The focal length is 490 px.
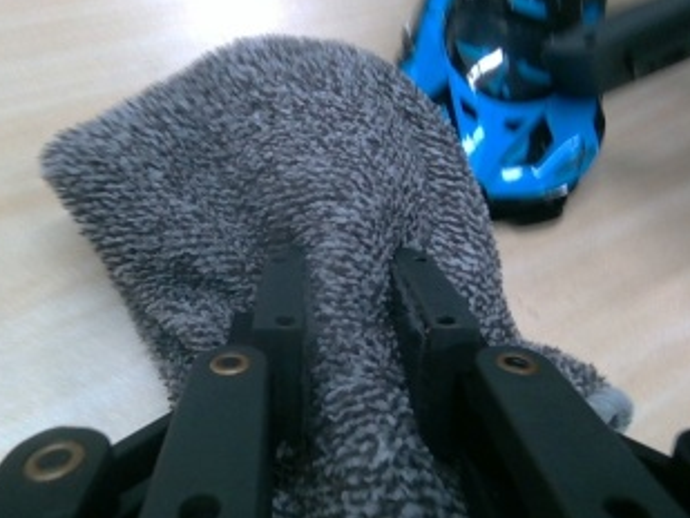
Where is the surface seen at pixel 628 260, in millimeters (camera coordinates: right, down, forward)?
(92, 0, 167)

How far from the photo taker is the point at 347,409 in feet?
0.244

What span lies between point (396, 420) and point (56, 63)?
16.0 centimetres

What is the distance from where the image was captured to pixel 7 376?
0.363 feet

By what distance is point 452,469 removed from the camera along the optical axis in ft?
0.247

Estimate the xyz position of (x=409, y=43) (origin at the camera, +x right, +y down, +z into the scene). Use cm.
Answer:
(2.0, -6.8, 15.5)

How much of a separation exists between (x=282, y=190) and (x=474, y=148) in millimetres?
78

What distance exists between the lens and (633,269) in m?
0.165

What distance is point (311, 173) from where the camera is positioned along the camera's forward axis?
0.092 meters

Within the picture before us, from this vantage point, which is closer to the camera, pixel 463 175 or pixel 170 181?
pixel 170 181

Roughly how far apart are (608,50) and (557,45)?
13mm

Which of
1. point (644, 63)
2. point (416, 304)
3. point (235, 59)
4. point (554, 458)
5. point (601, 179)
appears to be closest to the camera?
point (554, 458)

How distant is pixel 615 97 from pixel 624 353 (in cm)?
11.0

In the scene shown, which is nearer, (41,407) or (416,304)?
(416,304)

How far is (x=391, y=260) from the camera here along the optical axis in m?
0.092

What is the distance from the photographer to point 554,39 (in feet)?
0.469

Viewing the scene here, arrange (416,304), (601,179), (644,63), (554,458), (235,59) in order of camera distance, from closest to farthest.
(554,458) < (416,304) < (235,59) < (644,63) < (601,179)

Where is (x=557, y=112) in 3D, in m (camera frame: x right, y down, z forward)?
(0.063, -0.044, 0.152)

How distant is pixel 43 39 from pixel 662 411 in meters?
0.228

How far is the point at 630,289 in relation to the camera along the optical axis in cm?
16.2

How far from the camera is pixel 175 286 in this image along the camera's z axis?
9.1 centimetres

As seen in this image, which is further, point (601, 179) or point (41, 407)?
point (601, 179)
